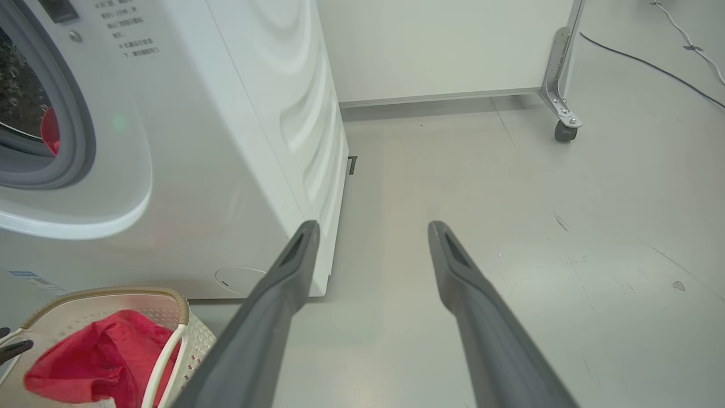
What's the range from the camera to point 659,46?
~38.9 inches.

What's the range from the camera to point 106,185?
~11.9 inches.

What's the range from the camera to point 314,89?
~17.8 inches.

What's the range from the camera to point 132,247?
~14.0 inches.

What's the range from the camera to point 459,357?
~15.4 inches.

